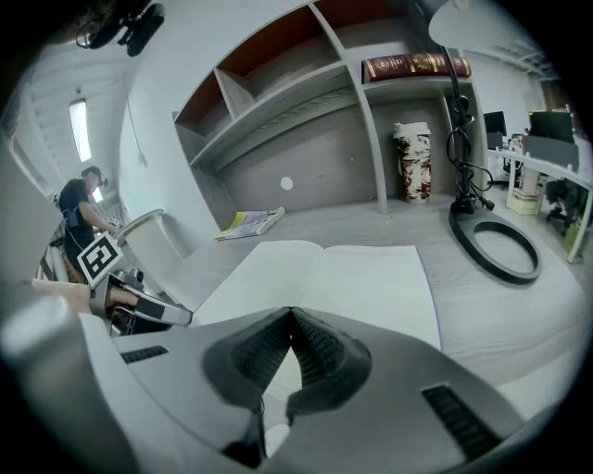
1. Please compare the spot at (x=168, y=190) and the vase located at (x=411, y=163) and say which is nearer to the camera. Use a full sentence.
Between the spot at (x=168, y=190) and the vase located at (x=411, y=163), the one closer to the camera is the vase located at (x=411, y=163).
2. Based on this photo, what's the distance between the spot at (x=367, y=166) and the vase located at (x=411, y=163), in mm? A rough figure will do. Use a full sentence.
The spot at (x=367, y=166) and the vase located at (x=411, y=163) are 134 millimeters apart.
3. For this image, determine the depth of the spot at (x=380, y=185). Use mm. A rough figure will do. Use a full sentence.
The depth at the spot at (x=380, y=185) is 262 millimeters.
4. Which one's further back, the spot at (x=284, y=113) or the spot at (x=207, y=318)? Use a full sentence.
In this photo, of the spot at (x=284, y=113) and the spot at (x=207, y=318), the more distant one is the spot at (x=284, y=113).
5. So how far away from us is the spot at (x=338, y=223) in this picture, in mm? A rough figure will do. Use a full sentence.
The spot at (x=338, y=223) has a depth from the camera of 326 millimeters.
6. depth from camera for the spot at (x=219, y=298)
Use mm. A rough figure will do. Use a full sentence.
In this image, the depth of the spot at (x=219, y=298) is roughly 220 millimeters.
